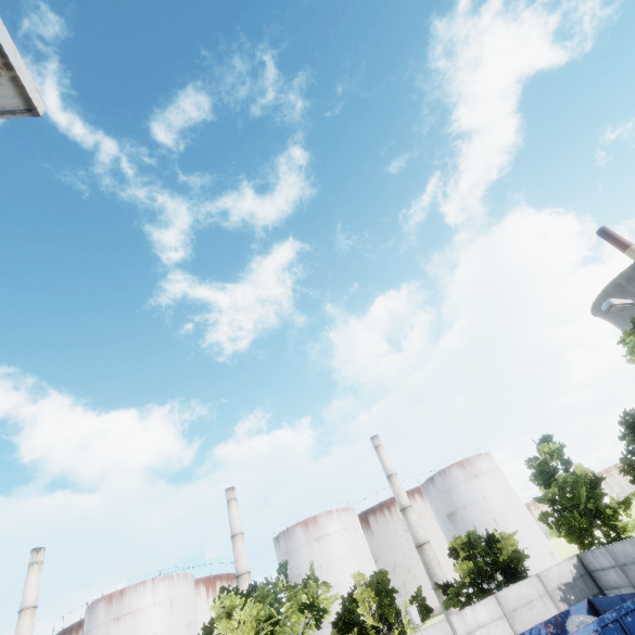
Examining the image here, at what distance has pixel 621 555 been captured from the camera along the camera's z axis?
17216 millimetres

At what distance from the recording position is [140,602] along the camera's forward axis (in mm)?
42530

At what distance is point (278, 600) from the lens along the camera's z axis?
847 inches

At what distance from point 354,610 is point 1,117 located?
2742 centimetres

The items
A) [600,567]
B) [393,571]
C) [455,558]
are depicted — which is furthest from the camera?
[393,571]

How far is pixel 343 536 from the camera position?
47.0m

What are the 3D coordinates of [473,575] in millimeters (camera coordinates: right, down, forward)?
(10005, 16494, 21639)

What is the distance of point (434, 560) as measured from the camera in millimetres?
44784

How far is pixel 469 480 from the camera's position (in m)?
51.1

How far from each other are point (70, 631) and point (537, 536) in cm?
9081

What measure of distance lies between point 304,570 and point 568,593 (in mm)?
34772

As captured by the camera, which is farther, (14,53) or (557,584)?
(557,584)

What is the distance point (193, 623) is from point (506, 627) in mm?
44289

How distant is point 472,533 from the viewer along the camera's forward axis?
26044mm

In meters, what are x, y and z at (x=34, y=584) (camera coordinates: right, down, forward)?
(-35.30, 33.43, 43.81)

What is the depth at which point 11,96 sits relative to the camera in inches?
74.3

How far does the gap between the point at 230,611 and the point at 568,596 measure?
63.9ft

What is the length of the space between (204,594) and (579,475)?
86.0 metres

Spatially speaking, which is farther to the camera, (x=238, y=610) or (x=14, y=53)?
(x=238, y=610)

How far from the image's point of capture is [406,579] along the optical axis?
73785mm

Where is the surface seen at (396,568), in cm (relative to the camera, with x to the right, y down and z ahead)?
(1769, 5559, 7560)

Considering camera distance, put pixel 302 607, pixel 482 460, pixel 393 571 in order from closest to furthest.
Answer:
pixel 302 607
pixel 482 460
pixel 393 571

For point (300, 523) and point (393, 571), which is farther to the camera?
point (393, 571)
